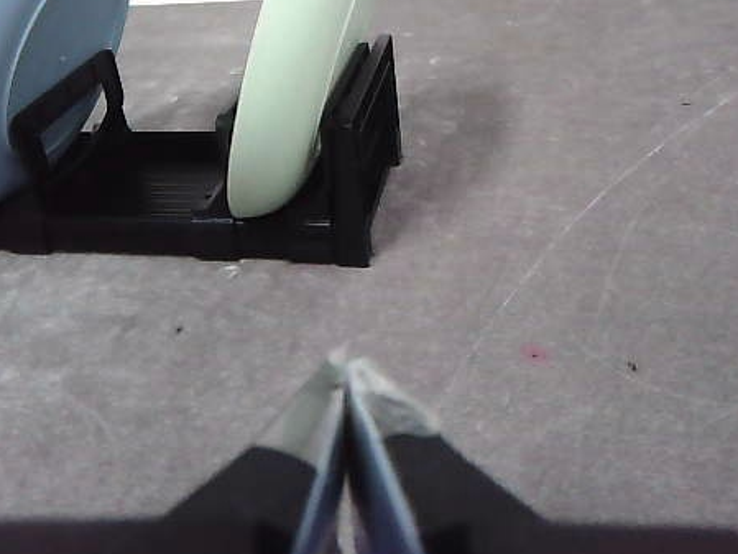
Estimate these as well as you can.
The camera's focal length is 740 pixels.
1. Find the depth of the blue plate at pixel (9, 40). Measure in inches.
Around 12.9 inches.
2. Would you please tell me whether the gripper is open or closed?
Closed, or nearly so
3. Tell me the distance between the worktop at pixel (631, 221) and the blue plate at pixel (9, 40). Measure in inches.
The distance is about 12.2 inches.
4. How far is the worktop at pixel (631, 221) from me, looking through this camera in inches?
The depth is 14.9 inches.
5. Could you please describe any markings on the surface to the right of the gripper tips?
There is a small pinkish-red spot, along with some dark specks and pale scratch lines.
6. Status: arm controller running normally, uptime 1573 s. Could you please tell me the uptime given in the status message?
1573 s
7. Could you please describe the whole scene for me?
A black rack stands on a scuffed greyish surface, holding a pale green plate and a blue plate, which is partly cut off at the left edge. The tips of a gripper reach in from the bottom of the photo.
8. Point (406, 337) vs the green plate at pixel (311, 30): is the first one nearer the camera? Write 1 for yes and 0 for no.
0
